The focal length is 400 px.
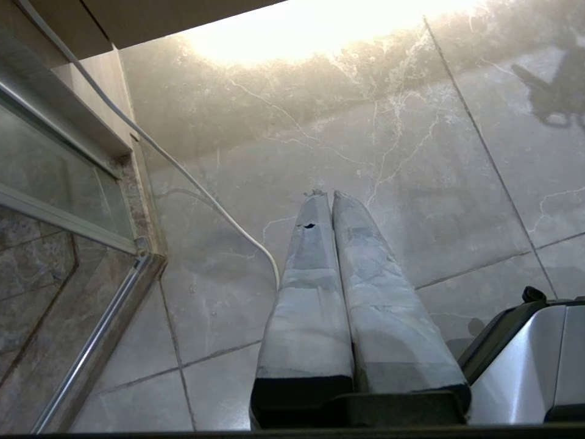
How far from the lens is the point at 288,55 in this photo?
705 mm

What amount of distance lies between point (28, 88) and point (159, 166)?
0.243 metres

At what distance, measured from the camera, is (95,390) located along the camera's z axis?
558 millimetres

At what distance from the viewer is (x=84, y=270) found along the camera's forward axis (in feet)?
1.920

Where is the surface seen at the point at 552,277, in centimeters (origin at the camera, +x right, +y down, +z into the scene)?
(39.7, 9.0, 59.1)

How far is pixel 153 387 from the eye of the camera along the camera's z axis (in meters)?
0.558

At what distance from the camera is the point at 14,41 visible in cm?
37.6

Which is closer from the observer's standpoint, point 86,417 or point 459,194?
point 86,417

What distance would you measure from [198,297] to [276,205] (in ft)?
0.619

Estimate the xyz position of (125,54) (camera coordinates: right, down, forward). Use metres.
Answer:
(-0.305, -0.299, 0.711)

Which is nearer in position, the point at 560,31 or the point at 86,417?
the point at 86,417

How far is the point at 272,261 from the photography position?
1.988 feet

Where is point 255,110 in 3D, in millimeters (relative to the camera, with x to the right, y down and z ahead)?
(-65, -188, 678)

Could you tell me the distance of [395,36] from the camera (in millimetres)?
709

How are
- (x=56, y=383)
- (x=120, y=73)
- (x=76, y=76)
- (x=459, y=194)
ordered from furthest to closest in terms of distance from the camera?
(x=120, y=73)
(x=459, y=194)
(x=56, y=383)
(x=76, y=76)

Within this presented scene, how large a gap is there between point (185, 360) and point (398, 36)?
65.7 cm

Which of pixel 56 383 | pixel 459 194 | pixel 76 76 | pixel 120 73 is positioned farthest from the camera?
pixel 120 73

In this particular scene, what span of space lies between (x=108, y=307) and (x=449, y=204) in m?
0.542

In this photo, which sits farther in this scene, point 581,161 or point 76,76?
point 581,161

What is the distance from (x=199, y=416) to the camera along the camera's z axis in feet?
1.794

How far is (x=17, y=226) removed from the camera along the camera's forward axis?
611mm

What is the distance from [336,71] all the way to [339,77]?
1.3 cm

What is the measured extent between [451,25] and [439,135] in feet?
0.727
